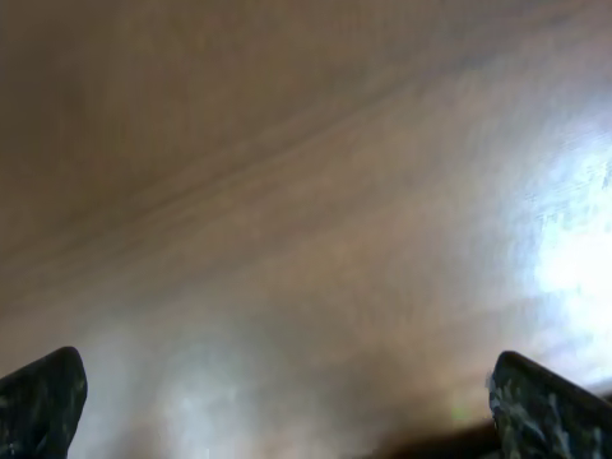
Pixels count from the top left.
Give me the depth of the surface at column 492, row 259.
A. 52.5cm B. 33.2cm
B
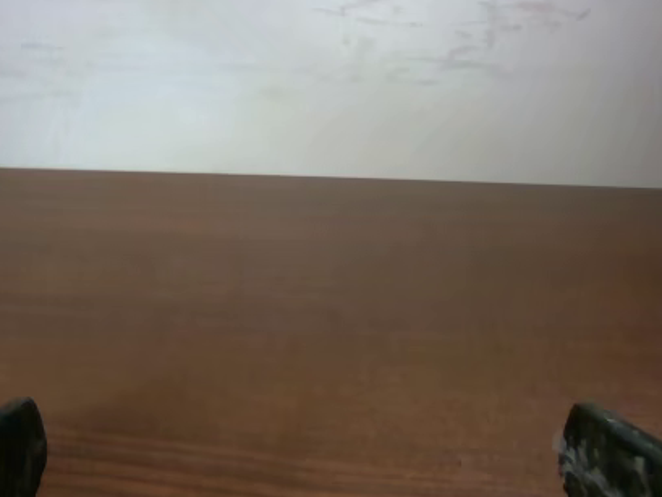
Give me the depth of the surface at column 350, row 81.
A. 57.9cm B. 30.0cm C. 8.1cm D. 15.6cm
A
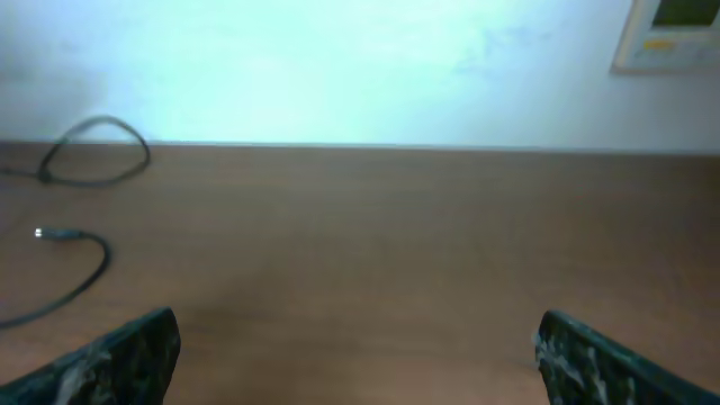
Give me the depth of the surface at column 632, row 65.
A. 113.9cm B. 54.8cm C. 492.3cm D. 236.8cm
B
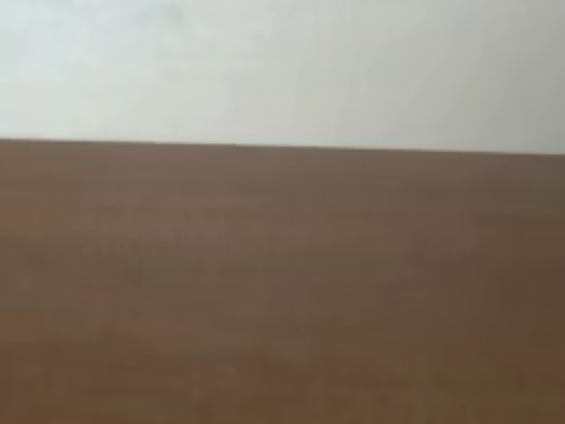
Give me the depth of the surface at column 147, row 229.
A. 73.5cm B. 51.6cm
B
